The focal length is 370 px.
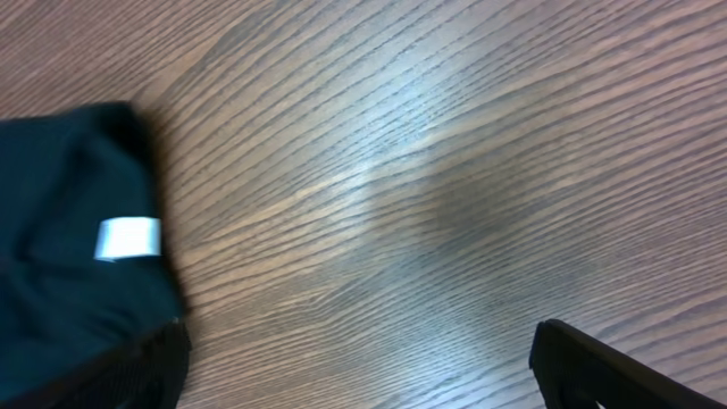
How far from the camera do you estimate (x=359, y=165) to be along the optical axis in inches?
9.72

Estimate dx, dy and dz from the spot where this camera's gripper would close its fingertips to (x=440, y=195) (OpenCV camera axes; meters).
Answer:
(0.052, -0.039, 0.145)

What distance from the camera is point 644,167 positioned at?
0.708 ft

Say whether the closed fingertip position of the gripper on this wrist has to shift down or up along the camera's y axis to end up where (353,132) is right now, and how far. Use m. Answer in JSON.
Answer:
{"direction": "up", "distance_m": 0.081}

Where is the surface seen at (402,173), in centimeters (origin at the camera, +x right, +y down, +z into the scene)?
(2.8, -1.9, 24.2)

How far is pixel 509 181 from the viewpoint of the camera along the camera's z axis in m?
0.231

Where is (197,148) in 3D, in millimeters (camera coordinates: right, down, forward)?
(-118, -40, 267)

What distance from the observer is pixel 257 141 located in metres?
0.258

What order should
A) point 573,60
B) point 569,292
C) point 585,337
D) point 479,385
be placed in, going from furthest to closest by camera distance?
point 479,385
point 569,292
point 573,60
point 585,337

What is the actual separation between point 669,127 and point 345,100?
0.192 metres

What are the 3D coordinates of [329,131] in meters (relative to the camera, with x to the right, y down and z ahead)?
(-0.020, -0.048, 0.247)

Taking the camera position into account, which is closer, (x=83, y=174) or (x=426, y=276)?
(x=426, y=276)

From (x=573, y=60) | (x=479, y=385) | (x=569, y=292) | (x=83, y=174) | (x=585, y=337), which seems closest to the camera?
(x=585, y=337)

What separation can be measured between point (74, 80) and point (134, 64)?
0.179 ft

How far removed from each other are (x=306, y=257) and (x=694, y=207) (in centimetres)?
24.3

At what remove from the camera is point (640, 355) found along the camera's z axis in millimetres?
233

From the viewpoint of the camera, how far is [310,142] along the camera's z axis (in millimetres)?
251

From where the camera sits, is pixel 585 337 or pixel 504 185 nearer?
pixel 585 337

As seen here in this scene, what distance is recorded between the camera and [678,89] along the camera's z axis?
0.207m

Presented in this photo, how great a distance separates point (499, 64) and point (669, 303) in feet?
0.593

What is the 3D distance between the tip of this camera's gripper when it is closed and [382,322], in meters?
0.174

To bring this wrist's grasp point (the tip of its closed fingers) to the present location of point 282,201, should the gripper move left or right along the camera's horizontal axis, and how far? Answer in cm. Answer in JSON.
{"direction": "left", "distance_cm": 5.5}

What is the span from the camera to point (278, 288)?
10.70 inches

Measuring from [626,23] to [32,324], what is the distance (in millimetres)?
497

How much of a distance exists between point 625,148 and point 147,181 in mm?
321

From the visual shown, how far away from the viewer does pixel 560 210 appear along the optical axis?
22.8cm
